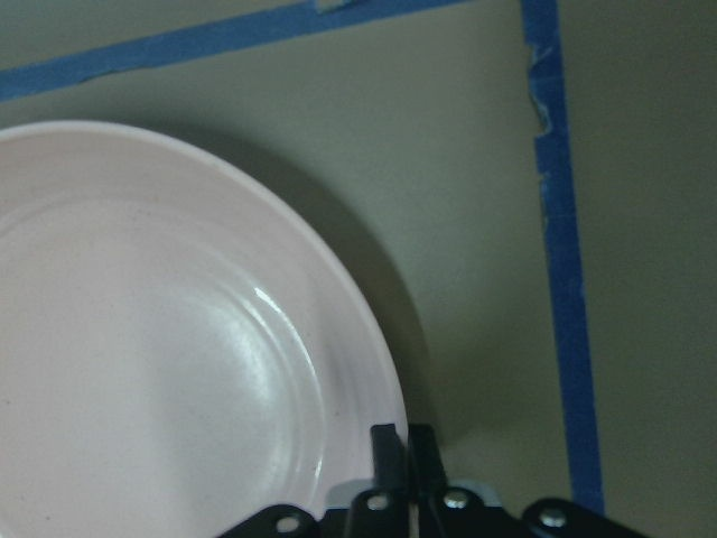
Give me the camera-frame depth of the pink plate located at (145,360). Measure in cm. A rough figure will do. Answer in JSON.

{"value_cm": 18}

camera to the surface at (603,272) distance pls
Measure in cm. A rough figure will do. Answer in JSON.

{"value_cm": 16}

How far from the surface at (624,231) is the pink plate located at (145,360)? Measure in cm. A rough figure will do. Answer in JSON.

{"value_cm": 16}

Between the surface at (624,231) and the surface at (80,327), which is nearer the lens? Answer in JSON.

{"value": "surface at (624,231)"}

